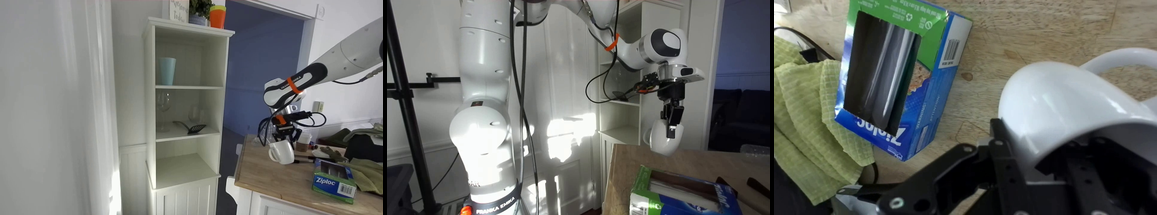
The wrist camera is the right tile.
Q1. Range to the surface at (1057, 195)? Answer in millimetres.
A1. 89 millimetres

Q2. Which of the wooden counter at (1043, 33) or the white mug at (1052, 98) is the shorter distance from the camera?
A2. The white mug

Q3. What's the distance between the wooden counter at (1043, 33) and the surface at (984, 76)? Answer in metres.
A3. 0.091 metres

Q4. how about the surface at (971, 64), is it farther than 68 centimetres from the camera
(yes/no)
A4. No

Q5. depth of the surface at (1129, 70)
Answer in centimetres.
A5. 24.7 centimetres

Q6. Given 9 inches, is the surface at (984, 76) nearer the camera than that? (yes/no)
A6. No

